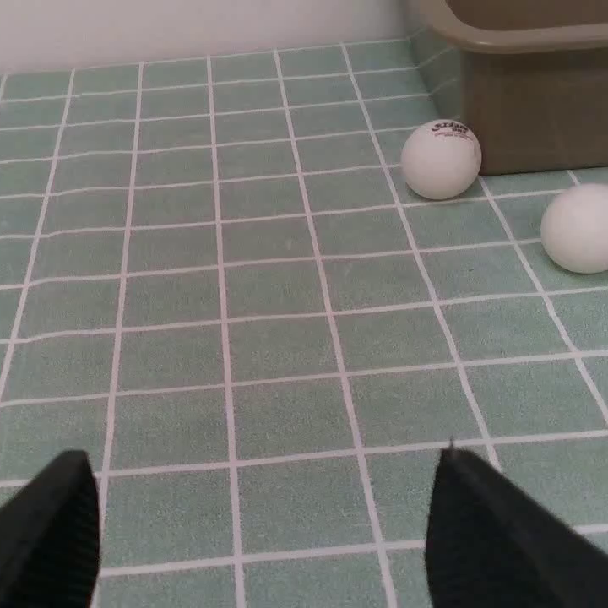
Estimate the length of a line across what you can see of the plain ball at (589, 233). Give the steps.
Actual span ≈ 3.9 cm
Edges: (589, 184), (589, 273)
Apparent span = 273 − 184 = 89 px
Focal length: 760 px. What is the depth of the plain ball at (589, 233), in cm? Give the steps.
Depth = focal length × actual span ÷ apparent span = 760 × 3.9 ÷ 89 = 33.3 cm
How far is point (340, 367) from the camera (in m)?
0.319
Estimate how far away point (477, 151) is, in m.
0.386
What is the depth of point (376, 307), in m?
0.345
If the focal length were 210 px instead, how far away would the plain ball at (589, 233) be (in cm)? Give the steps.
Depth = focal length × actual span ÷ apparent span = 210 × 3.9 ÷ 89 = 9.2 cm
